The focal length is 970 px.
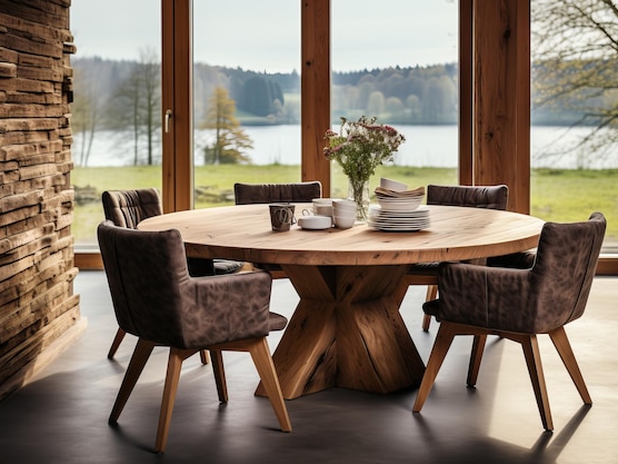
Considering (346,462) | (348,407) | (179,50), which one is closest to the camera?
(346,462)

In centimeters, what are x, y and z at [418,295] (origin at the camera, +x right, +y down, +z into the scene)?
(74, 43, 649)

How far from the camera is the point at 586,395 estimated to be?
3.87 meters

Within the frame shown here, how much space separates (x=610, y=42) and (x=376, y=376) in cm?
408

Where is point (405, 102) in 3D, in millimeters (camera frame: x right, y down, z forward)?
(731, -981, 7329)

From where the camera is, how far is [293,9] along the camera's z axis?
7307 mm

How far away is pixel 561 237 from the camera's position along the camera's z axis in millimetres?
3464

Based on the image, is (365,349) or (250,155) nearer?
(365,349)

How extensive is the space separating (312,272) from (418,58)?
368cm

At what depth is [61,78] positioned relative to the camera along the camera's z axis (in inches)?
193

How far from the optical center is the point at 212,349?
3512 millimetres

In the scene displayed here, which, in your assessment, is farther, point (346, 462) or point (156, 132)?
point (156, 132)

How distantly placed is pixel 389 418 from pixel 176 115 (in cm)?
417

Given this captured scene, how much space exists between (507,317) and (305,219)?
3.19 ft

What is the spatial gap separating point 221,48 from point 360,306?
373 cm

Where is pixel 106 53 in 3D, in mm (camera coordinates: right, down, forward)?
(-1537, -1348, 7338)

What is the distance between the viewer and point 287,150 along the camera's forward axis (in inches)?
292

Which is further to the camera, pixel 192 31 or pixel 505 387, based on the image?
pixel 192 31

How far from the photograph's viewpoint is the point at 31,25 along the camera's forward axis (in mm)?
4459

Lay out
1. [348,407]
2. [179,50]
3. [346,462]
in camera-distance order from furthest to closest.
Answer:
[179,50], [348,407], [346,462]

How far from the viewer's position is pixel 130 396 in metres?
4.06

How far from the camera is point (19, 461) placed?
3.29m

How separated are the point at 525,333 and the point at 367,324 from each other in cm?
80
